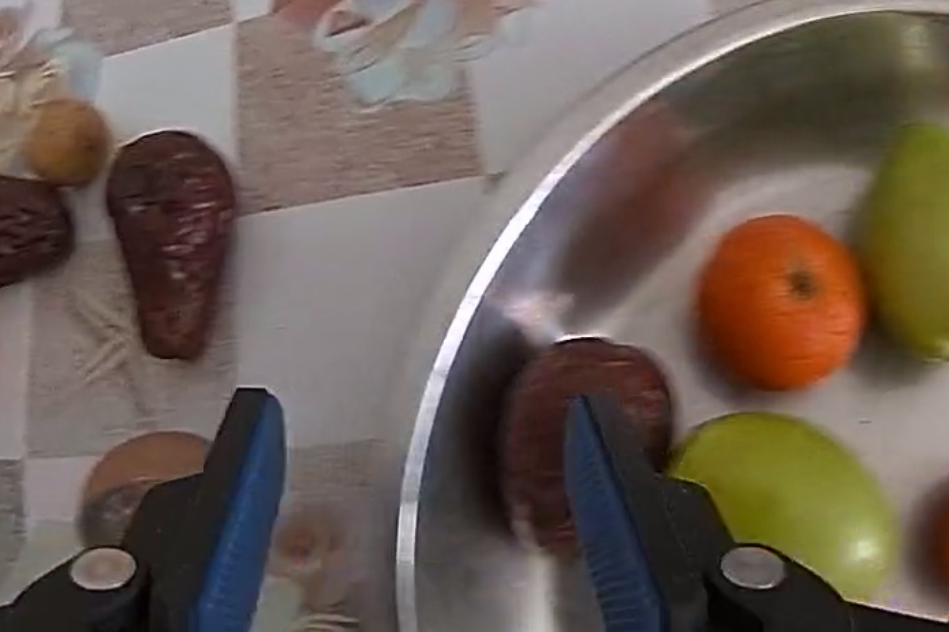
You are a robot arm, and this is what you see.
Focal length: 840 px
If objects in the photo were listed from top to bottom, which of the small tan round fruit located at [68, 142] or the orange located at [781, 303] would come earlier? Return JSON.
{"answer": "the small tan round fruit"}
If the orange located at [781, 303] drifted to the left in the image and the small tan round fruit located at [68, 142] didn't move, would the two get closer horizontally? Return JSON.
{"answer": "yes"}
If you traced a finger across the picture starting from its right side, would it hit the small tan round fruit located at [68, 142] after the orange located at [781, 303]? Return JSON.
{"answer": "yes"}
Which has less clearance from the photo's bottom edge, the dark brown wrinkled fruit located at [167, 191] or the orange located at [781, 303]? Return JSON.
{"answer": "the orange"}
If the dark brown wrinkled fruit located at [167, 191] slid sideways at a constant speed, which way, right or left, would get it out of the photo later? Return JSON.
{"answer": "right"}
